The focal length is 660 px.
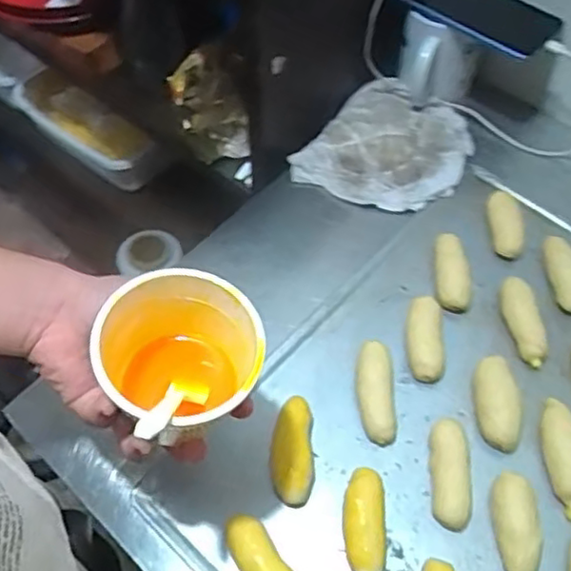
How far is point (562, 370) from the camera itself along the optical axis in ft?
1.76

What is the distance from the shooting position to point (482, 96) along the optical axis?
72.6 centimetres

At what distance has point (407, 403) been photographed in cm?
53.1

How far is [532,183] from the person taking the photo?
648 mm

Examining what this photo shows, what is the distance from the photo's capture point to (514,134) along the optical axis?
2.254 ft

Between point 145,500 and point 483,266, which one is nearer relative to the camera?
point 145,500

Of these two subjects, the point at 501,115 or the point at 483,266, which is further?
the point at 501,115

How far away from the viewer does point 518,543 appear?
0.45 metres

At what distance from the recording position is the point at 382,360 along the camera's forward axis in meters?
0.53

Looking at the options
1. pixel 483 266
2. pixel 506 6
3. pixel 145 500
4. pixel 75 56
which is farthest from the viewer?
pixel 75 56

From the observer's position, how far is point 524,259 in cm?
59.6

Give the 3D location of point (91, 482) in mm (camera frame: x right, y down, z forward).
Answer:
(-150, 153, 509)

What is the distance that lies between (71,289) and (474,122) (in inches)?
18.37

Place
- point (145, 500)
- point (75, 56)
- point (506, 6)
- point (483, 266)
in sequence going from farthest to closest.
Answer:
point (75, 56) > point (506, 6) > point (483, 266) > point (145, 500)

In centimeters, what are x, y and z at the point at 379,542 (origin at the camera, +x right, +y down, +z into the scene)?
(6.6, 18.1, 46.6)

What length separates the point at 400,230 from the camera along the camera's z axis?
0.62 meters

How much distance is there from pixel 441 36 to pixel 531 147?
0.15 m

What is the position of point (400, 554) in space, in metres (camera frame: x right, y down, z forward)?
(0.081, 0.190, 0.471)

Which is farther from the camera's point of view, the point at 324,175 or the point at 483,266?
the point at 324,175

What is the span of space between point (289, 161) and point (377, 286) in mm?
181

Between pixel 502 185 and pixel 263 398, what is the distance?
31.7cm

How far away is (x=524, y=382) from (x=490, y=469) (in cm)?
7.8

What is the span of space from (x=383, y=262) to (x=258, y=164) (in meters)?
0.22
